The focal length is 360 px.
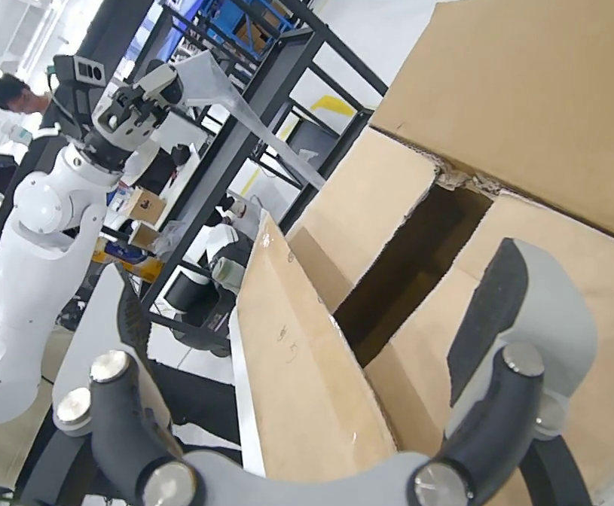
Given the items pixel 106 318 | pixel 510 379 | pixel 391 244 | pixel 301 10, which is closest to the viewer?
pixel 510 379

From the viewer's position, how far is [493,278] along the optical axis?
9.2 cm

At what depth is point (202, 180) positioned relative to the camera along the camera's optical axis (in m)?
1.017

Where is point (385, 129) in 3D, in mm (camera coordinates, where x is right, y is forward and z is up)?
(65, 307, 102)

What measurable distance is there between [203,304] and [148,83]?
130.0 cm

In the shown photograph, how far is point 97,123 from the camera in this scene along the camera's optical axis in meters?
0.440

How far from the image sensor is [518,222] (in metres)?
0.175

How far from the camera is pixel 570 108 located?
16.5cm

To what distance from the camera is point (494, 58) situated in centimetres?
21.6

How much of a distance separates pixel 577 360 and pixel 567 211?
4.27 inches

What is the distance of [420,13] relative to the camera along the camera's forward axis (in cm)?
194.3

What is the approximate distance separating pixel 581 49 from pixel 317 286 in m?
0.245

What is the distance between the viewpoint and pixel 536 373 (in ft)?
0.224

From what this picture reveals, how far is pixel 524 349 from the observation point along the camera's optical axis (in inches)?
2.82

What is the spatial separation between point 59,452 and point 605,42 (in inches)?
10.06

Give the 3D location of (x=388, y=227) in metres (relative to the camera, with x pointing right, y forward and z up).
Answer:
(0.059, 0.271, 0.014)

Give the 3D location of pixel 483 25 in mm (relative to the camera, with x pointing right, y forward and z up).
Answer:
(121, 233, 155)

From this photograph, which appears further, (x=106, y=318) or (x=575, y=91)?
(x=575, y=91)

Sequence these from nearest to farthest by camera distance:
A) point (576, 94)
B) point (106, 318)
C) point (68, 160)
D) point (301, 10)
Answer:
point (106, 318)
point (576, 94)
point (68, 160)
point (301, 10)

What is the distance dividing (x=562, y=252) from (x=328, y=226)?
8.31 inches

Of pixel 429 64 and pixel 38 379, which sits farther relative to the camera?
pixel 38 379

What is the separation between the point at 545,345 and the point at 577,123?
0.141 m
